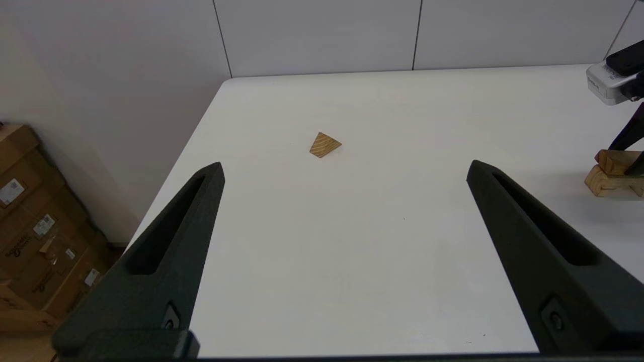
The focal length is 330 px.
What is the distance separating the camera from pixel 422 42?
26.35 inches

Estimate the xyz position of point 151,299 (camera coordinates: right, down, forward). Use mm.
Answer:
(-35, 23, 64)

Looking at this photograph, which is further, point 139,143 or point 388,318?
point 139,143

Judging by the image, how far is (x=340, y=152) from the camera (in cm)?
49.1

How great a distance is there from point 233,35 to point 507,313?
0.660m

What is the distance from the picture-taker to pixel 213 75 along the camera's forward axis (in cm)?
71.2

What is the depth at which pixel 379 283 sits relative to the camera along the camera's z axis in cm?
32.4

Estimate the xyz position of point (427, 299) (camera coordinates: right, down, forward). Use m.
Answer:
(0.097, 0.109, 0.309)

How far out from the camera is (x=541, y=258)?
8.2 cm

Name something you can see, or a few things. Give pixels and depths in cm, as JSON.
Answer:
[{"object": "triangle", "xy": [324, 145], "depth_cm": 50.3}]

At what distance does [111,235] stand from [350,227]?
1138 millimetres

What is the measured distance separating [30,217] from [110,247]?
1.139 ft

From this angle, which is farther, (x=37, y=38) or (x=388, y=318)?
(x=37, y=38)

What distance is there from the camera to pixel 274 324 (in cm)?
29.6

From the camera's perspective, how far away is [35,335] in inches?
39.72

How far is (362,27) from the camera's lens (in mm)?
648

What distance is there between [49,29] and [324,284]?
0.759 meters

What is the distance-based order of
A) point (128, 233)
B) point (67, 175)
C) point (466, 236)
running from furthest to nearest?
point (128, 233), point (67, 175), point (466, 236)
